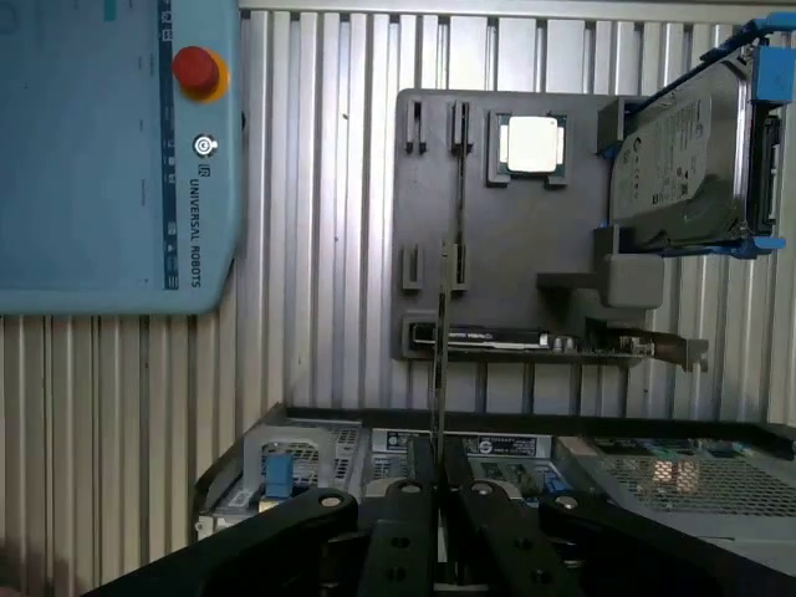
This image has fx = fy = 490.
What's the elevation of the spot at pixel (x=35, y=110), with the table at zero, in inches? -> Its height is 1.3 inches.
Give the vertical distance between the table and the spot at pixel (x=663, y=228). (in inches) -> It's 3.5 inches up.
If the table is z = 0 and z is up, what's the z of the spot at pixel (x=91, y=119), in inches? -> It's 1.3 inches up.
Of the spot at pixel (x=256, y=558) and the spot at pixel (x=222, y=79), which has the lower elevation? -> It's the spot at pixel (x=222, y=79).
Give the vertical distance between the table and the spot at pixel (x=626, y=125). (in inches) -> Its height is 1.4 inches.
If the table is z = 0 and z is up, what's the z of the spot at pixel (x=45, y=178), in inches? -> Its height is 1.2 inches.
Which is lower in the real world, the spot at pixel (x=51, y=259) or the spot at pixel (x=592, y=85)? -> It's the spot at pixel (x=592, y=85).
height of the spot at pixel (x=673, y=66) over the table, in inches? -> Its height is 0.0 inches.
